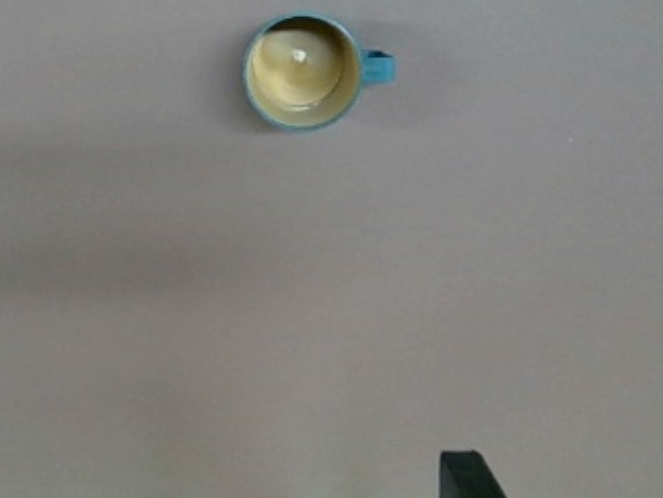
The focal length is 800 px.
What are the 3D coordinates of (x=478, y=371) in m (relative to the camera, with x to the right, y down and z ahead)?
(0.127, 0.106, 0.725)

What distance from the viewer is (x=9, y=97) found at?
627 mm

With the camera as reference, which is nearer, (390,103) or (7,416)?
(390,103)

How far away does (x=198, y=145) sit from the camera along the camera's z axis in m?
0.65

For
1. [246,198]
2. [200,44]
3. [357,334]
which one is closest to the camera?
[200,44]

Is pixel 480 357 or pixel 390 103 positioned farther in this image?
pixel 480 357

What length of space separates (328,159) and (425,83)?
0.10 m

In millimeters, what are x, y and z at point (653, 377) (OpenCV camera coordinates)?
(279, 111, 734)

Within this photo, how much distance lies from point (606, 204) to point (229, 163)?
0.32m

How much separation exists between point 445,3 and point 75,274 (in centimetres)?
38.3

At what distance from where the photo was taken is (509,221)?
683mm

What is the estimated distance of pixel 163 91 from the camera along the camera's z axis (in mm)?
633

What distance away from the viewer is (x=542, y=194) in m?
0.68

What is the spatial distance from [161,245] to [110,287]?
0.195ft

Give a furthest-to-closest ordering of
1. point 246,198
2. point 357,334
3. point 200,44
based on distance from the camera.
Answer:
point 357,334, point 246,198, point 200,44

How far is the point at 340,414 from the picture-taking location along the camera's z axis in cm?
73.1

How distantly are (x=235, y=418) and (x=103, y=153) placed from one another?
0.871 feet

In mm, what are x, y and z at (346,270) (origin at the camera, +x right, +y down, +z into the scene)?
(12, 17, 689)

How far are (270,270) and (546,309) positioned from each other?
239mm

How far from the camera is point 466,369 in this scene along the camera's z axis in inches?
28.48

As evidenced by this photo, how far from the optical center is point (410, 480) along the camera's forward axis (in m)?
0.76

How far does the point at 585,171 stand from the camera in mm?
674

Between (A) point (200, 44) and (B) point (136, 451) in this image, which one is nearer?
(A) point (200, 44)
